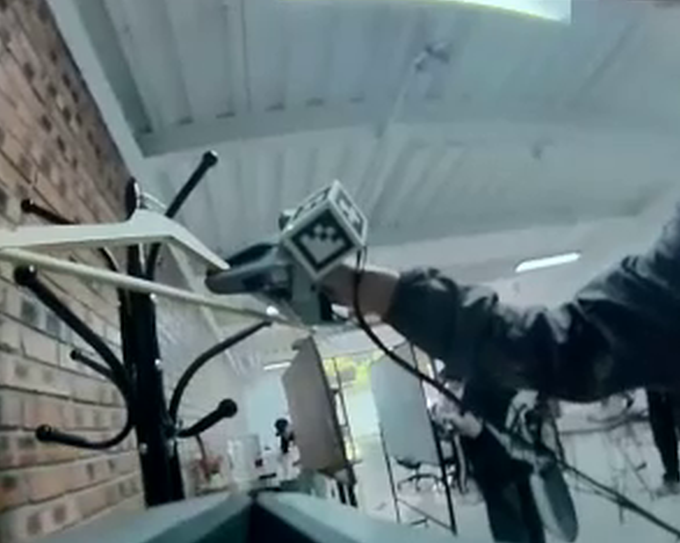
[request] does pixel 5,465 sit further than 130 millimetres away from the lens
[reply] yes
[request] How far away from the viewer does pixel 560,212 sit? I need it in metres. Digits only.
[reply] 4.074
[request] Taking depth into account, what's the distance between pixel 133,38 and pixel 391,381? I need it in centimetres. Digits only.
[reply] 278.1
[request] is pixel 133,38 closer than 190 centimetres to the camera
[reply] yes
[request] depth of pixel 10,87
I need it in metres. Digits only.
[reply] 0.473
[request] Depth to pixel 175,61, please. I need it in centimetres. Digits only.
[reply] 142.6
